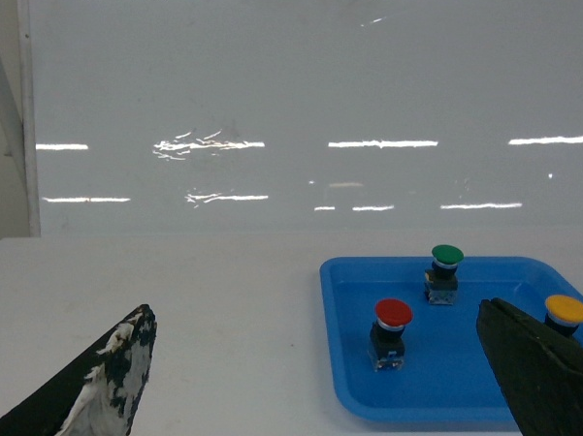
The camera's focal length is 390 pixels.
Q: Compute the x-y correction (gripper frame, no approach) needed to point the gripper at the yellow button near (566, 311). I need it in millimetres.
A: right: 282 millimetres; down: 212 millimetres
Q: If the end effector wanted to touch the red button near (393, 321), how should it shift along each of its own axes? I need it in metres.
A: right: 0.098 metres; down: 0.210 metres; forward: 0.209 metres
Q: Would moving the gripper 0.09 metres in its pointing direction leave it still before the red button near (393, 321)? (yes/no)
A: yes
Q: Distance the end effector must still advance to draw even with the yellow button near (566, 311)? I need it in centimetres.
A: approximately 22.2 centimetres
